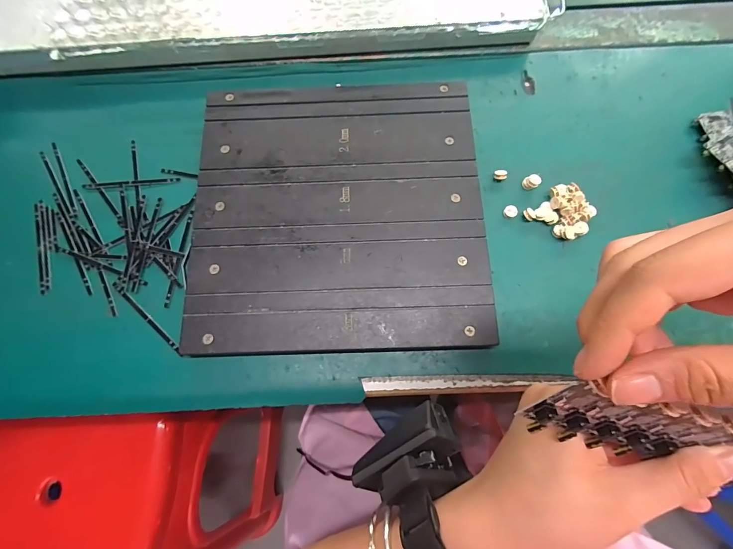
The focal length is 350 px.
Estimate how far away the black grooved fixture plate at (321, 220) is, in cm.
28.1
